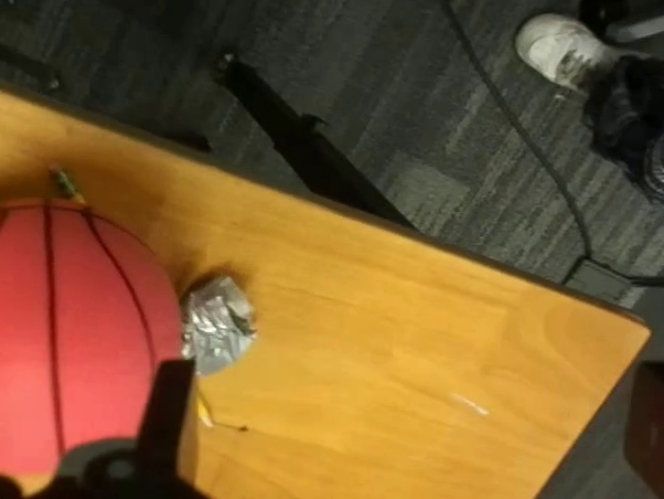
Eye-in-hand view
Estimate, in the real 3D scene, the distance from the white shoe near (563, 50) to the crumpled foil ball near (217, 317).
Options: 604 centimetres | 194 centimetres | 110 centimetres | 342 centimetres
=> 110 centimetres
